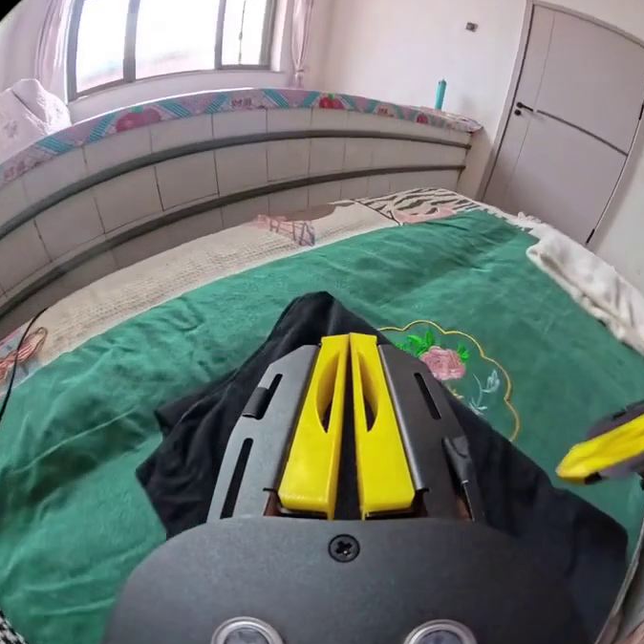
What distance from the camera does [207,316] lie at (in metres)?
0.452

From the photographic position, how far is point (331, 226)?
751 millimetres

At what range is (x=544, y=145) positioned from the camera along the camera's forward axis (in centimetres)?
150.2

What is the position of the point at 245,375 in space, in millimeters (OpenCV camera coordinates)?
(-100, 67, 336)

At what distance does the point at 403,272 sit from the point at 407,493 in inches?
22.38

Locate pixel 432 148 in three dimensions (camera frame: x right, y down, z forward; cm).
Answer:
(84.0, -141.3, 179.9)

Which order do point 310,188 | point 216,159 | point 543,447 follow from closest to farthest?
1. point 543,447
2. point 216,159
3. point 310,188

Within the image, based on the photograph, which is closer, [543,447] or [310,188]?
[543,447]

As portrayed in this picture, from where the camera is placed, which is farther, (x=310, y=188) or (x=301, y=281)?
(x=310, y=188)

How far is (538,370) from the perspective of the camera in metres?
0.390

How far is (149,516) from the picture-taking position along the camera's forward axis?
9.41 inches

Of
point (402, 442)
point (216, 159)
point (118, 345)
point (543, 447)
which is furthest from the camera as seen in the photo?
point (216, 159)

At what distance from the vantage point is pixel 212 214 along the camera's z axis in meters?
1.170

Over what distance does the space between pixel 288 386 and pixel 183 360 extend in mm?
367

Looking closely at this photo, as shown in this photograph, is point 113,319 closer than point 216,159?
Yes

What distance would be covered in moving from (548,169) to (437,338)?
2457mm

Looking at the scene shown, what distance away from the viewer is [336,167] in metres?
1.428

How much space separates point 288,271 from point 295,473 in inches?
20.08

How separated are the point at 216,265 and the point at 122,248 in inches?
29.43

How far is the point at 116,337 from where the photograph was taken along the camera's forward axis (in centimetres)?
41.4

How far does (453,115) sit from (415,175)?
0.763 metres

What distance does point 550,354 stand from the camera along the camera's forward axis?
0.417 metres

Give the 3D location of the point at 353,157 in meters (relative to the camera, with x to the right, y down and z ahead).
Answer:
(0.163, -0.990, 1.447)
